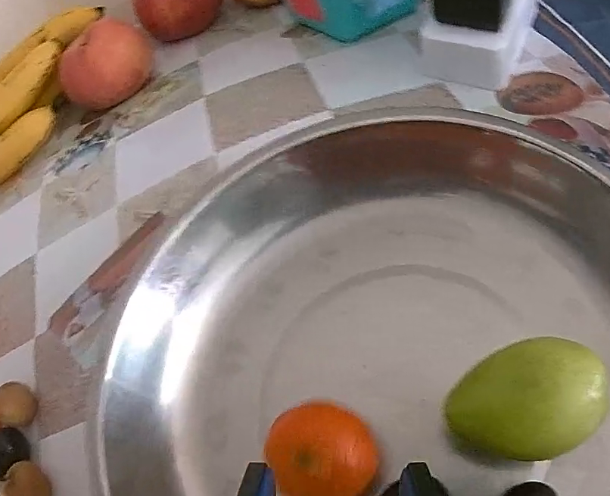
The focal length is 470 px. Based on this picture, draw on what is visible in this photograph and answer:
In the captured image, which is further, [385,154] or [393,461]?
[385,154]

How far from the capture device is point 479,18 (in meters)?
0.210

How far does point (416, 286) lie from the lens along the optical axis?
18.0 centimetres

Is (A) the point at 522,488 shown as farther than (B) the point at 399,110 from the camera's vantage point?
No

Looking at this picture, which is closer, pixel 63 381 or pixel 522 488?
pixel 522 488

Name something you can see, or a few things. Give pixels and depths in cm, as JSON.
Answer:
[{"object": "orange", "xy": [322, 455], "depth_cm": 12.8}, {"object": "green fruit", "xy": [528, 398], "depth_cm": 11.6}, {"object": "steel tray", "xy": [412, 216], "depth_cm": 19.6}, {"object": "white block", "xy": [467, 57], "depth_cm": 22.2}]

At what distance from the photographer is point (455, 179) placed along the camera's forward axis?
19.0cm

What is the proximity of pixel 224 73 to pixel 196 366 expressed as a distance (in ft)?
0.663

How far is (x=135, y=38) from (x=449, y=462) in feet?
1.067

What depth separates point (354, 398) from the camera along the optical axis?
0.537 feet

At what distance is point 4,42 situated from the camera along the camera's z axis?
1.188 feet

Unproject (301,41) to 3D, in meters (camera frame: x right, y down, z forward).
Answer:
(-0.004, -0.143, 0.297)

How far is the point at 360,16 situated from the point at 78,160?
20.7 centimetres

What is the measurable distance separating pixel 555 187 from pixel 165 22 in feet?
0.994

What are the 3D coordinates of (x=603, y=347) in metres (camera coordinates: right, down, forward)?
(0.111, 0.032, 0.144)

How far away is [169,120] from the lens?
0.933 feet

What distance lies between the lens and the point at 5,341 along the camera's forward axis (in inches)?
9.30

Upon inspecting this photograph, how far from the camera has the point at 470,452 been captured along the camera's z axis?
141 millimetres
